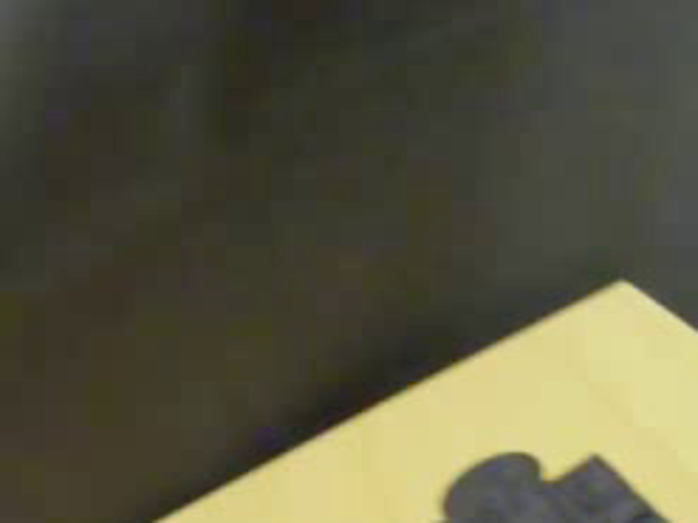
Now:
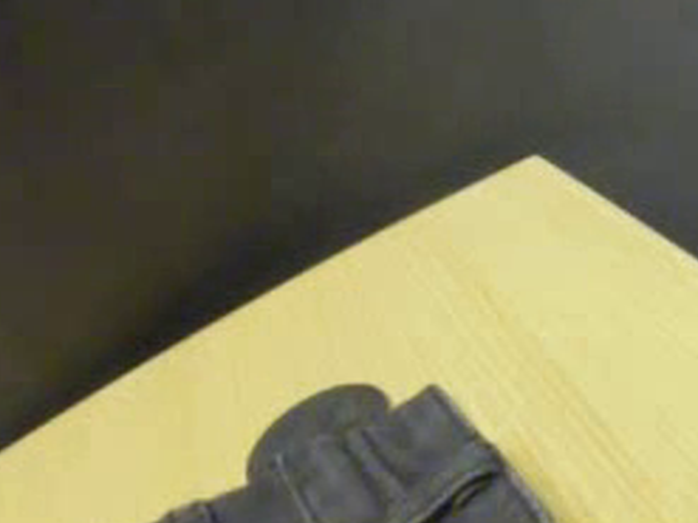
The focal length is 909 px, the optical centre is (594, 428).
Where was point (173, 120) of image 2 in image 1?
[353, 249]
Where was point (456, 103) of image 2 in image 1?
[559, 240]
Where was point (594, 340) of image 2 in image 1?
[681, 425]
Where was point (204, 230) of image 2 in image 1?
[372, 333]
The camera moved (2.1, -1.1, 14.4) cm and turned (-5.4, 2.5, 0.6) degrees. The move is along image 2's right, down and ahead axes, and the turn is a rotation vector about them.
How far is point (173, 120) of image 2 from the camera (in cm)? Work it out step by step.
In image 1: (353, 249)
Lens distortion: too large to triangulate
Estimated depth ≈ 35.2 cm
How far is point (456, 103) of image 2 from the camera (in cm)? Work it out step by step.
In image 1: (559, 240)
Lens distortion: too large to triangulate
Estimated depth ≈ 40.9 cm
